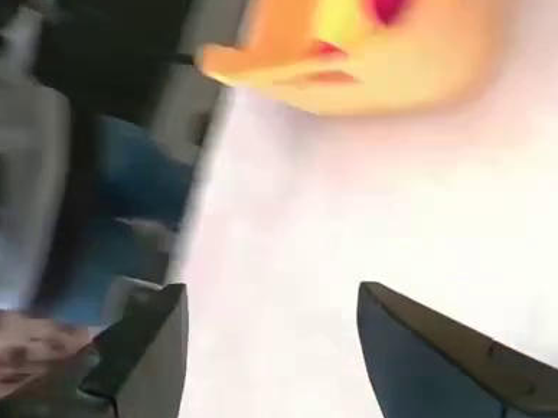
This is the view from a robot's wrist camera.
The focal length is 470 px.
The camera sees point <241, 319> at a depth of 31.6 cm.
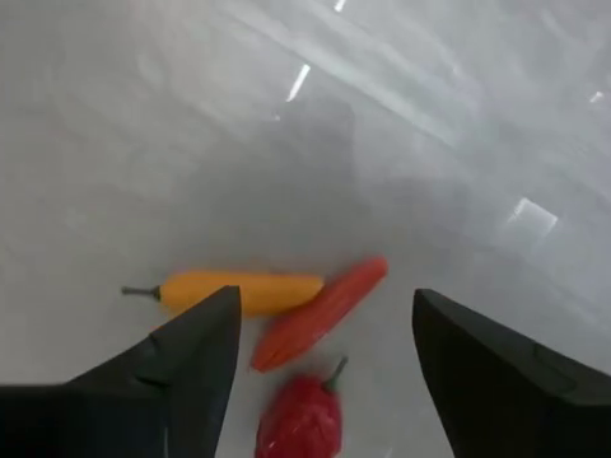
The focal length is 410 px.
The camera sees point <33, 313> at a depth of 15.1 cm.
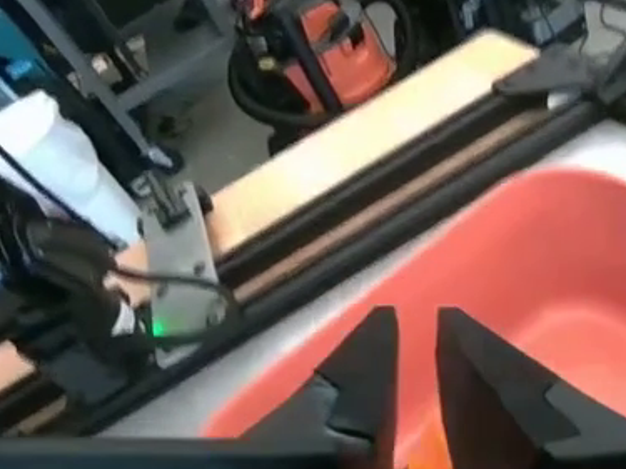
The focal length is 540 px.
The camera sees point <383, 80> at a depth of 174.2 cm.
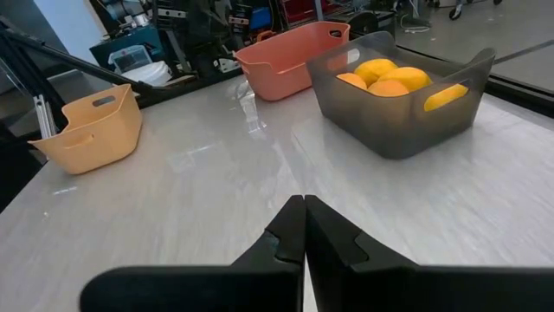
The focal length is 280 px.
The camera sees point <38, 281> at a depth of 30.1 cm.
